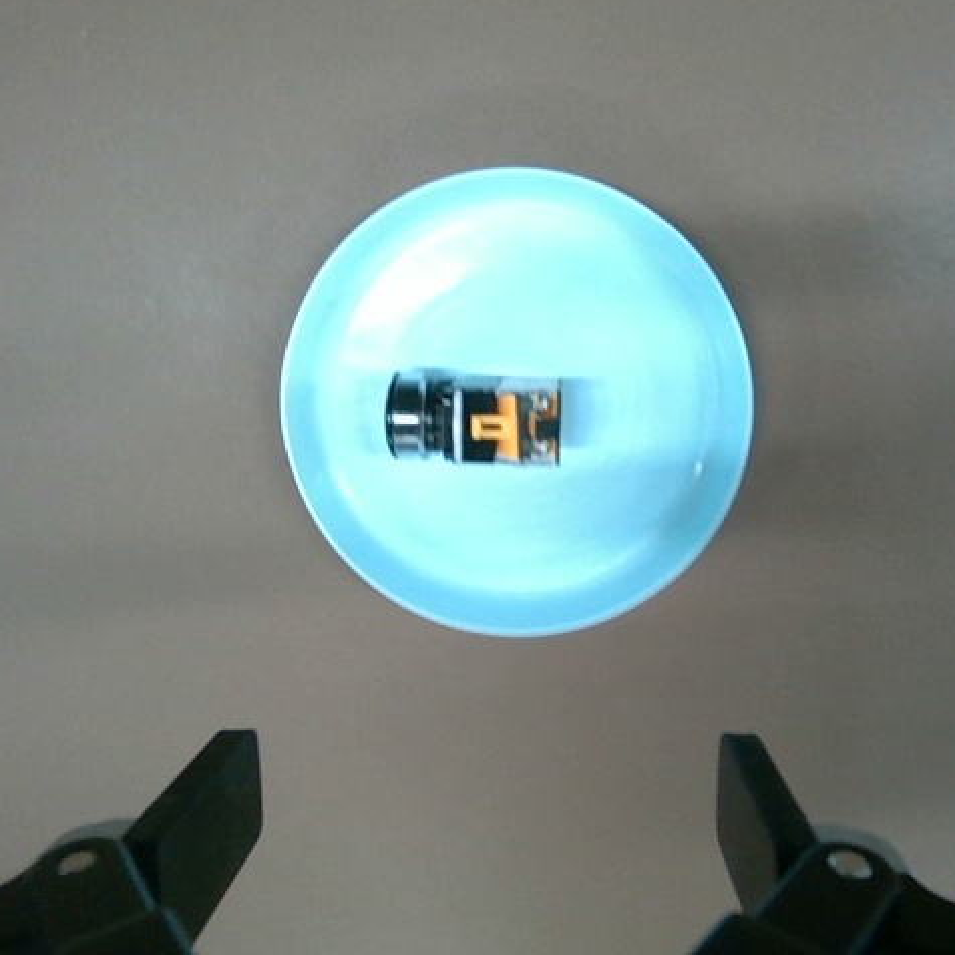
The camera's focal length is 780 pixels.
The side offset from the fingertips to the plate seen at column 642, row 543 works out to 0.055 m to the right.
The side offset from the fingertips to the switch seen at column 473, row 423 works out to 0.014 m to the left.
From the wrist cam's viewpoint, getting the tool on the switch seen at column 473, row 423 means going up.
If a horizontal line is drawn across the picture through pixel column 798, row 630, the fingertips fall below it.
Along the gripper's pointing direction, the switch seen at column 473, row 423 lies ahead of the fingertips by 0.133 m.
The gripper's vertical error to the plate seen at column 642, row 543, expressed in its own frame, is 0.021 m up.
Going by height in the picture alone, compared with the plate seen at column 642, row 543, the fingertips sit lower.
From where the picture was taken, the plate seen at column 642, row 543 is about 0.332 m away.
